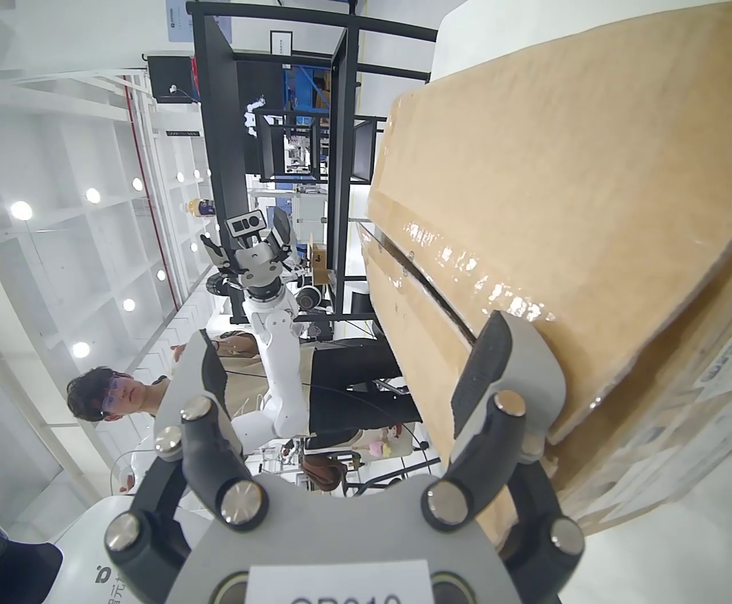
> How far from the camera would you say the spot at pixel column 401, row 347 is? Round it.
About 23 cm.
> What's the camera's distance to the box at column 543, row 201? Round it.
About 9 cm.
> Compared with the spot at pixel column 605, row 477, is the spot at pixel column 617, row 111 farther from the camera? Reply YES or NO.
NO.
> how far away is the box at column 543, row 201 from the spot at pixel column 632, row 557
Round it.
About 32 cm.
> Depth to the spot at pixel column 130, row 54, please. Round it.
About 276 cm.
